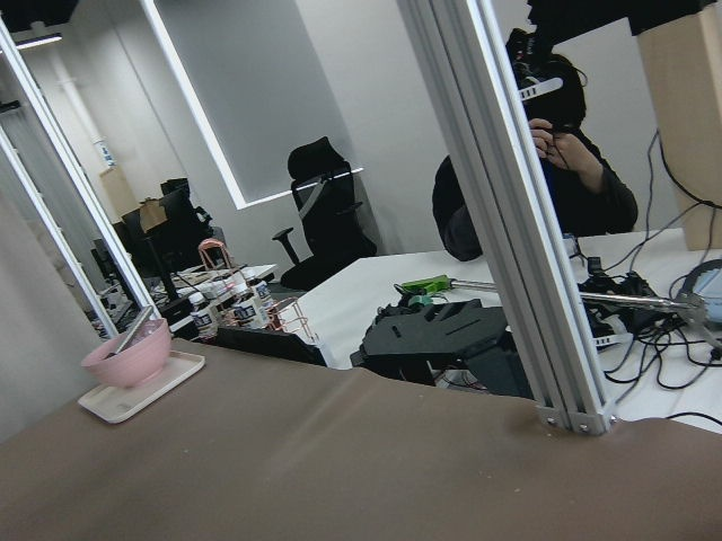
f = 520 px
> Seen from the camera, which is farther off, the spot at pixel (253, 420) or the pink bowl located at (124, 352)? Answer in a sentence.
Of the spot at pixel (253, 420) and the pink bowl located at (124, 352), the more distant from the viewpoint is the pink bowl located at (124, 352).
> The pale tray located at (148, 388) nearer to the lens than the person located at (579, 191)?
Yes.
> Which has the larger depth value, the spot at pixel (231, 315) or the aluminium post located at (502, 225)? Answer in a sentence.
Seen from the camera, of the spot at pixel (231, 315) and the aluminium post located at (502, 225) the further one is the spot at pixel (231, 315).
> Tell which is farther away: the spot at pixel (624, 375) or the spot at pixel (695, 469). Answer in a sentence.
Between the spot at pixel (624, 375) and the spot at pixel (695, 469), the more distant from the lens is the spot at pixel (624, 375).
> Need to know how much deeper the spot at pixel (36, 331) is than the spot at pixel (461, 152). Answer in a sentence.
The difference in camera distance, the spot at pixel (36, 331) minus the spot at pixel (461, 152), is 131.8 cm.
